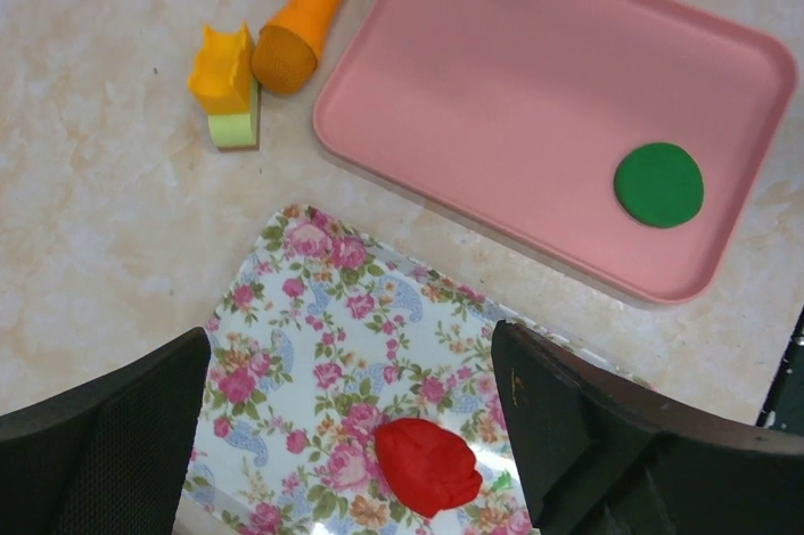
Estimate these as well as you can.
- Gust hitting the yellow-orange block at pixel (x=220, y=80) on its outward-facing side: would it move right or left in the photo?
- Right
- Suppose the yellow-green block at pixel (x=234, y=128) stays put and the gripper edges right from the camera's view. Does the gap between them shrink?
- No
